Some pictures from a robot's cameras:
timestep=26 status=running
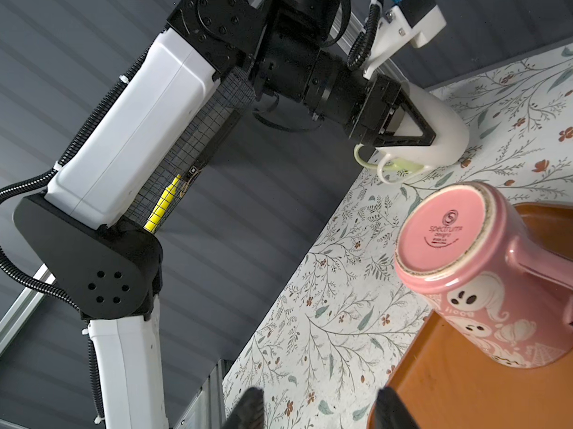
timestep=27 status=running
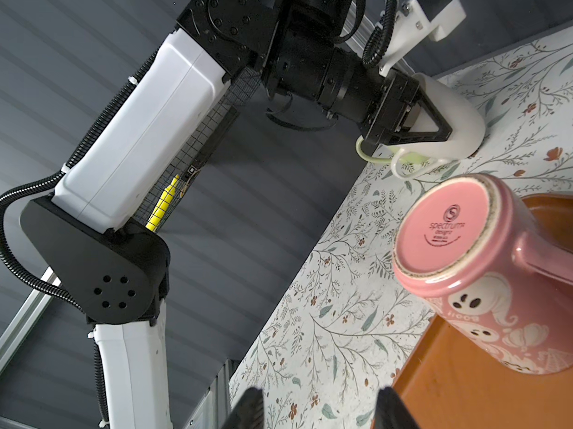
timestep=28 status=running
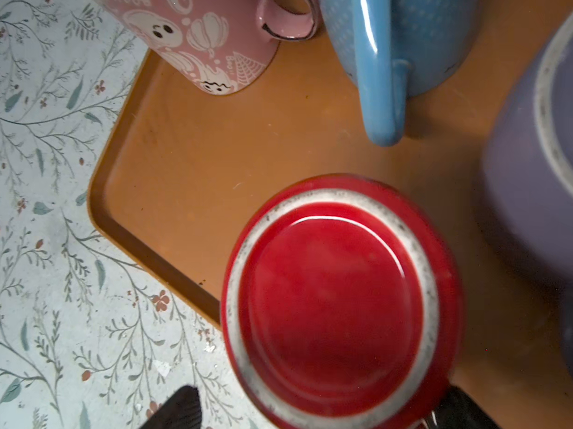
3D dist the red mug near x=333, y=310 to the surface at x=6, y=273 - 14.9 inches
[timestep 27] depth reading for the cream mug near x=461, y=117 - 13.7 inches
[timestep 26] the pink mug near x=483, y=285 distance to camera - 6.8 inches
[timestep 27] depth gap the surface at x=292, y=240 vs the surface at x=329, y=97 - 16.4 inches
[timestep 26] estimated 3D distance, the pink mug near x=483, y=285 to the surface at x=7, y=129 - 29.4 inches
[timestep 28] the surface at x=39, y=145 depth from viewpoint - 13.9 inches
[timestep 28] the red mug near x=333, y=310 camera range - 3.7 inches
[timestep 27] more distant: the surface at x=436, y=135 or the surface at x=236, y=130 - the surface at x=236, y=130
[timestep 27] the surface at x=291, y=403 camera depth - 16.8 inches
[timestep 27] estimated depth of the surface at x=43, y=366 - 25.7 inches
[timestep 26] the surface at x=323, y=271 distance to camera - 22.3 inches
